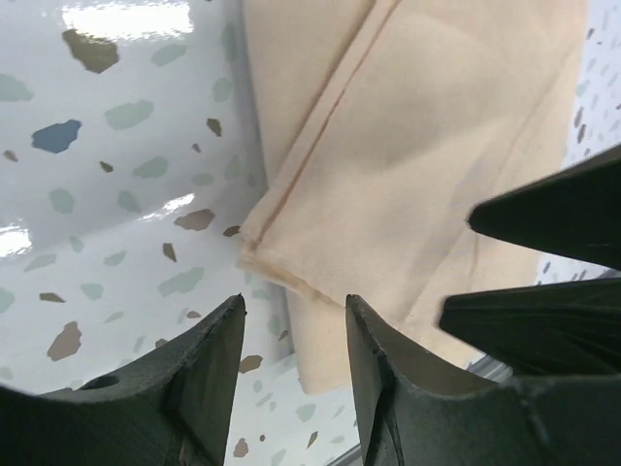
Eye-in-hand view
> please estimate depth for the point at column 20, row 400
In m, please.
Around 0.037 m.
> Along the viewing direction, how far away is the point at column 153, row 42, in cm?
Around 16.4 cm.
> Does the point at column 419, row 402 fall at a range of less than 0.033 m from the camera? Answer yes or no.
No.
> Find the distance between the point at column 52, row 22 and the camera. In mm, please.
Around 144 mm.
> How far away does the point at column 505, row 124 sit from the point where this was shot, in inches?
Around 10.1 in.
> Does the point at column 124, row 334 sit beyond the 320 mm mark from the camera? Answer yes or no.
No.
